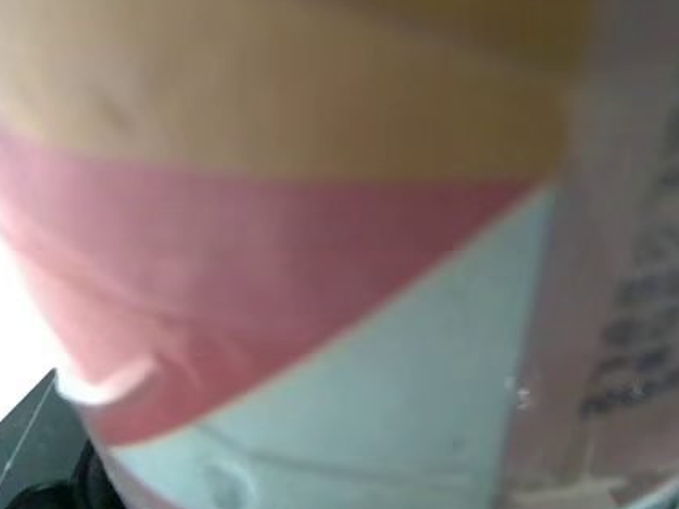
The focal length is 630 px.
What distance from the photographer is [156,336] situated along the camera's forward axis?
59mm

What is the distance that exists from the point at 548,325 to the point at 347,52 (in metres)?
0.029

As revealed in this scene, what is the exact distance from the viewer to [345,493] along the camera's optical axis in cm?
5.9

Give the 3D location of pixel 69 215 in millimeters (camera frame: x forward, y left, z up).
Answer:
(56, 24, 3)

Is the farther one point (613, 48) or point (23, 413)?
point (23, 413)

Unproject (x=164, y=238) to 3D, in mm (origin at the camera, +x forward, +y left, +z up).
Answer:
(53, 15, 1)

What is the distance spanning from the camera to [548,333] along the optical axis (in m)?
0.055

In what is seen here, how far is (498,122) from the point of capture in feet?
0.154

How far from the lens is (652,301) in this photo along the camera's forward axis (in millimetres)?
58

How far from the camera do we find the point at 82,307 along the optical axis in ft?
0.202

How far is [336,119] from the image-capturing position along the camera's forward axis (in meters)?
0.047

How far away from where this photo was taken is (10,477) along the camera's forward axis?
6.2cm

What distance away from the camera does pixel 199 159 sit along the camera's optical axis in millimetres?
49

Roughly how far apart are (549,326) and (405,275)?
0.046ft

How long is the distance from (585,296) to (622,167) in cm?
1.1

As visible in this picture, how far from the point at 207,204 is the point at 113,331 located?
0.019 m

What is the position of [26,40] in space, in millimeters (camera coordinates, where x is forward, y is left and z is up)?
(50, 25, 17)

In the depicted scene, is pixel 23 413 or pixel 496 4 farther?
pixel 23 413
